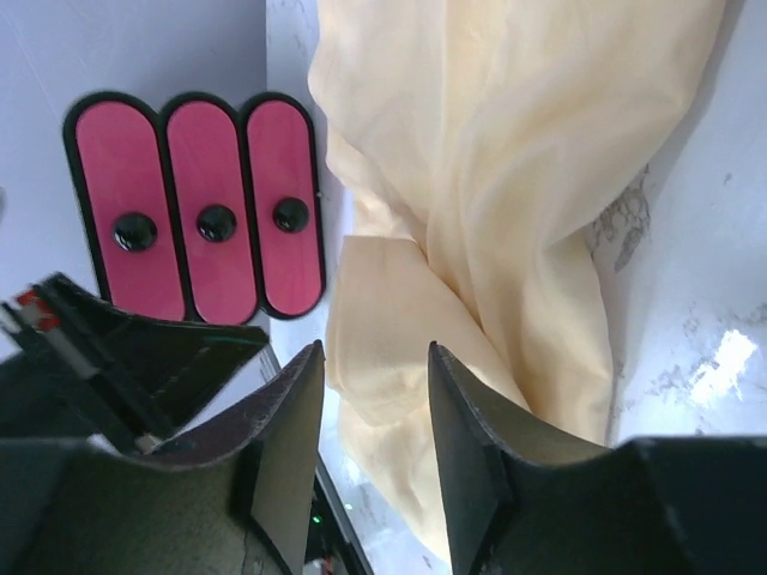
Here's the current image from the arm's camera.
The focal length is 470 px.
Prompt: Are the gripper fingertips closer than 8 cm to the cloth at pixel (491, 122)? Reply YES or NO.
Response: NO

